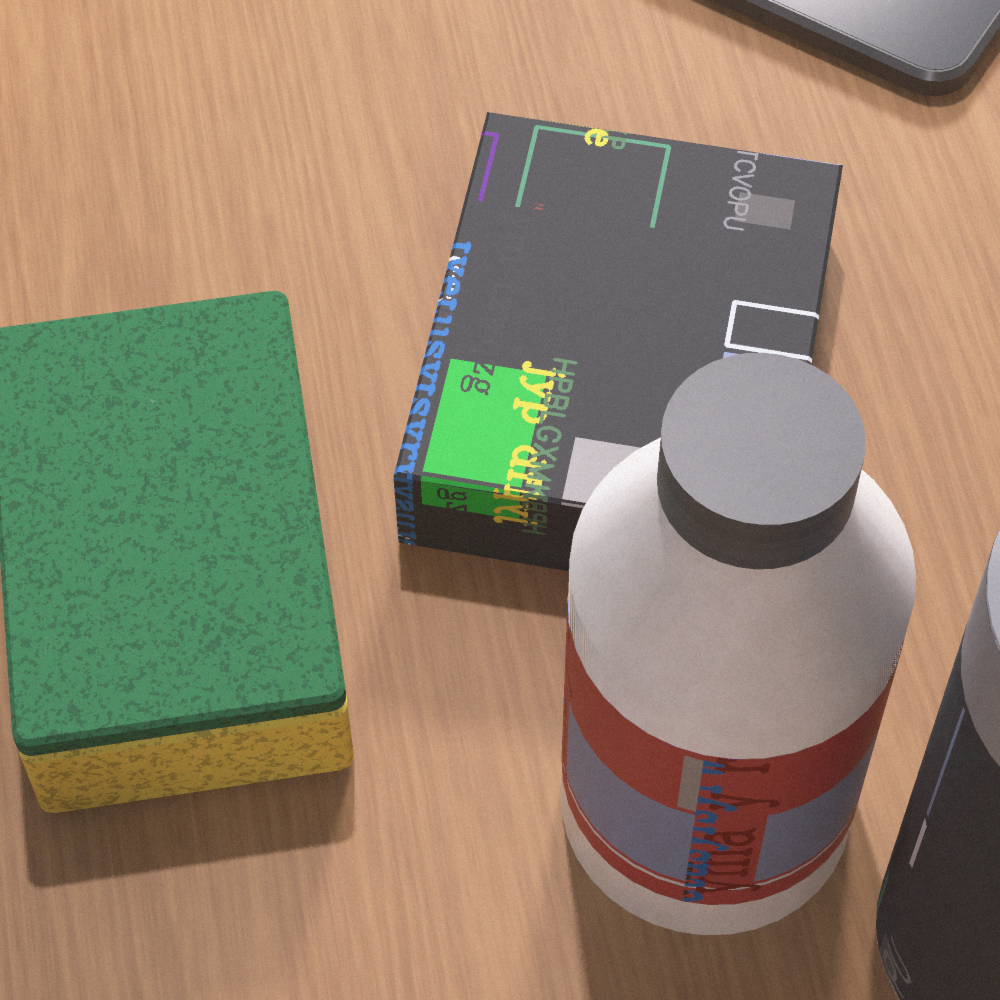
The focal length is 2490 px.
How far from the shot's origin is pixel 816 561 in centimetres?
37.4

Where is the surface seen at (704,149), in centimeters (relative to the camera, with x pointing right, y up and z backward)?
(4.3, 7.3, -52.2)

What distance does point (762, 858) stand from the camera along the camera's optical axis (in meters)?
0.432

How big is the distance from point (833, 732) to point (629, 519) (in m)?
0.048

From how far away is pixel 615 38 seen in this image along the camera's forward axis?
57.4cm

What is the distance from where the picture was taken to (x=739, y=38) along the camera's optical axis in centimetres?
57.3

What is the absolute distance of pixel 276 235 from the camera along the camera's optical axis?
54.5 centimetres

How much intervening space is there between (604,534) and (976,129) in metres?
0.210

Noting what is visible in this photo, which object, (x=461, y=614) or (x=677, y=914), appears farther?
(x=461, y=614)

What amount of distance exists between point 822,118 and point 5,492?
20.6 cm

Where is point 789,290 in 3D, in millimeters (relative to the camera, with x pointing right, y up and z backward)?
(58, 42, -503)

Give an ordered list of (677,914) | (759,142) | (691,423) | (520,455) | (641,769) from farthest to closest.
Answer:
(759,142), (520,455), (677,914), (641,769), (691,423)

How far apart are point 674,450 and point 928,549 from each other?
15.2cm

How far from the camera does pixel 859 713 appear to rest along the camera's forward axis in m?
0.398

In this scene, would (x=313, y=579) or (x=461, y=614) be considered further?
(x=461, y=614)

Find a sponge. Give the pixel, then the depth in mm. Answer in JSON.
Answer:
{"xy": [164, 555], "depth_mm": 466}

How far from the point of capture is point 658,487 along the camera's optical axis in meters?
0.375

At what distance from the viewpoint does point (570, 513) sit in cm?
48.1
